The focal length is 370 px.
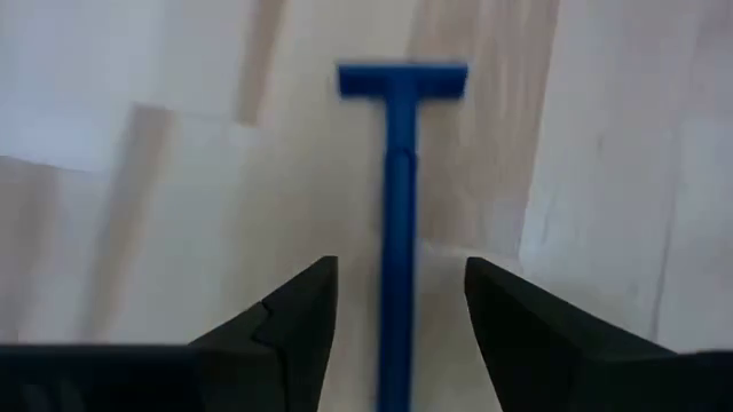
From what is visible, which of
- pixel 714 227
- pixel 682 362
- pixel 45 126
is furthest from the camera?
pixel 45 126

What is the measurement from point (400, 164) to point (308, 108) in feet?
0.121

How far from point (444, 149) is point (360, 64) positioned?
40mm

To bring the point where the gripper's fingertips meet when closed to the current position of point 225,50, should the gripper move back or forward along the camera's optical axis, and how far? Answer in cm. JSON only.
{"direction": "forward", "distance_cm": 1.9}

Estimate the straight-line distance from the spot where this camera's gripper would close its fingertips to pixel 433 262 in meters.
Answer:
0.012

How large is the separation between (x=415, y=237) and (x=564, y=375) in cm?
5.9

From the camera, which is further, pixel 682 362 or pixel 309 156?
pixel 309 156

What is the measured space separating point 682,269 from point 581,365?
0.081 metres

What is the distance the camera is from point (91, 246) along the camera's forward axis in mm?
125

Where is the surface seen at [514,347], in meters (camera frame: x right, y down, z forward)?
(0.031, 0.029, 0.077)

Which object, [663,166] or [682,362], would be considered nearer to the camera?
[682,362]

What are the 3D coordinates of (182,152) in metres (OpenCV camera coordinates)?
(-0.062, -0.019, 0.126)

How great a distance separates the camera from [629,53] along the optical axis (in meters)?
0.118

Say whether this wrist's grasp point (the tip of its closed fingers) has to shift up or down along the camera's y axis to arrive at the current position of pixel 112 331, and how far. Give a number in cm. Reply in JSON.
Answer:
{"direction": "down", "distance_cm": 2.2}

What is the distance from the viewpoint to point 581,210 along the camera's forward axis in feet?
0.374

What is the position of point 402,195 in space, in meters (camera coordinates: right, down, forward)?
(0.011, -0.004, 0.114)

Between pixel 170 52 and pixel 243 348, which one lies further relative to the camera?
pixel 170 52

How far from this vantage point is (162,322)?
12.0 centimetres

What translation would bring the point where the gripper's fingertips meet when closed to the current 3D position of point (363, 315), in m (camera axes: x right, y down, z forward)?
(-0.012, 0.015, 0.006)

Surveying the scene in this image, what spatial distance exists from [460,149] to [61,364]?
108 mm

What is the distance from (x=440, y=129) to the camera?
12.0cm

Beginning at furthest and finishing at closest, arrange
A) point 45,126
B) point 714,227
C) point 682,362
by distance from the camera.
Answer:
point 45,126 > point 714,227 > point 682,362

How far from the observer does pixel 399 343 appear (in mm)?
109

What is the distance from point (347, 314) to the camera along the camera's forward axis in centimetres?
11.6

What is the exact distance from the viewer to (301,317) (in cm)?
6.9

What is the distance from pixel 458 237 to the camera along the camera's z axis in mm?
116
